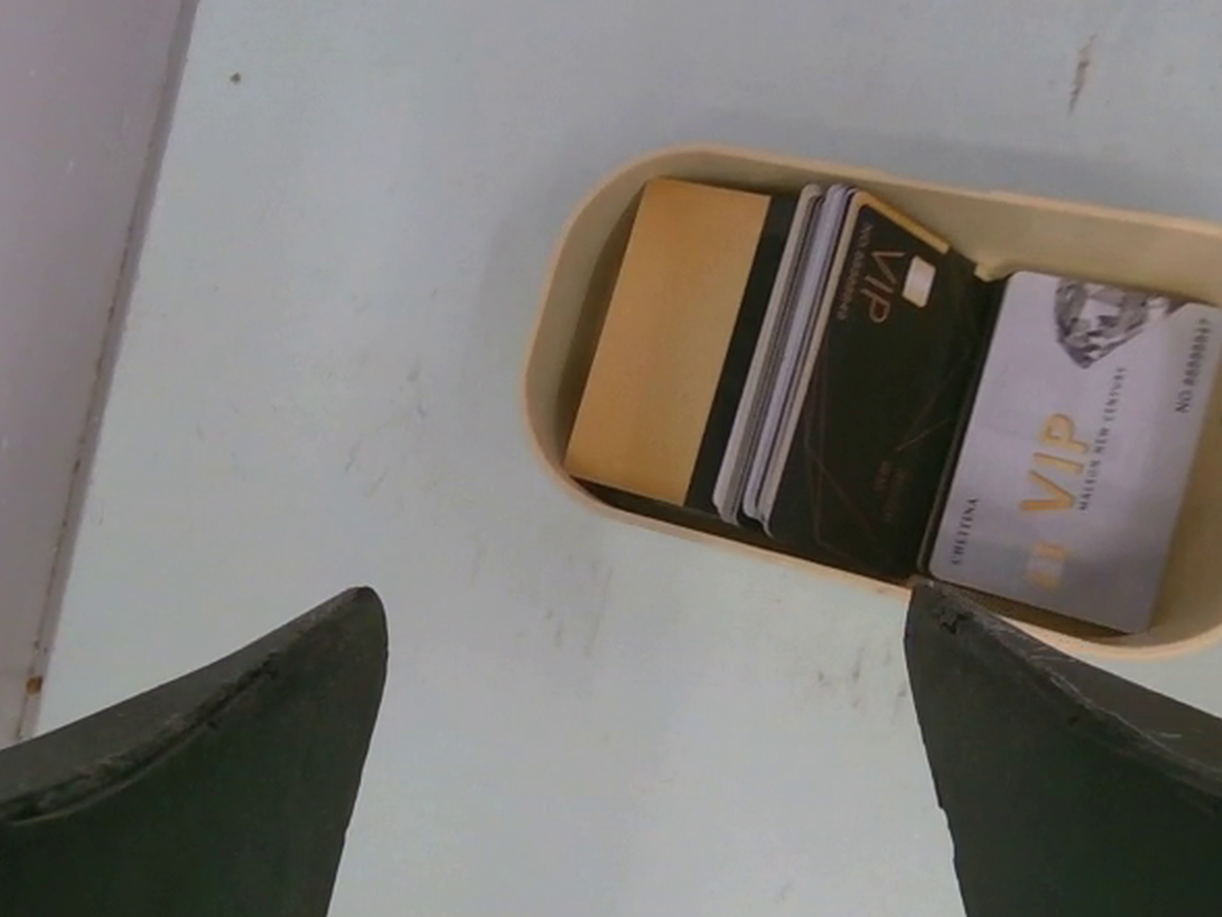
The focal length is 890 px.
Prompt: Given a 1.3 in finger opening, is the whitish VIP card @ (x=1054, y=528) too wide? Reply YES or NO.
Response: YES.

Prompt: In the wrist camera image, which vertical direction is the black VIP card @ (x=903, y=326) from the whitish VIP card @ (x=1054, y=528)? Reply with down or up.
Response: Up.

